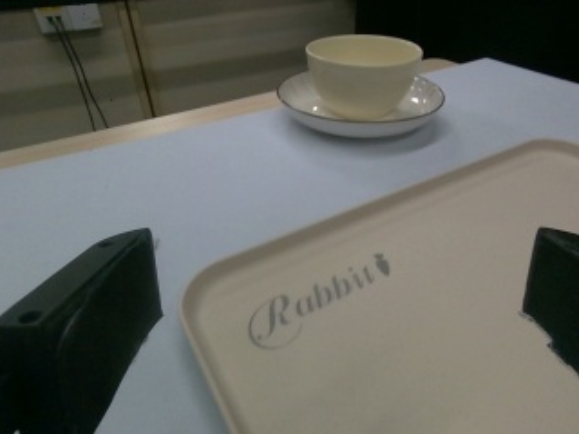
I need to know if the spot at (x=283, y=26) is closer than 700 mm to the camera.
=> no
Say the depth of the tray at (x=460, y=272). Reply in plain English.
=> Roughly 244 mm from the viewpoint.
Please give distance of the bowl at (x=362, y=73) from the tray at (x=460, y=272). Reply in plain English.
=> Just about 210 mm.
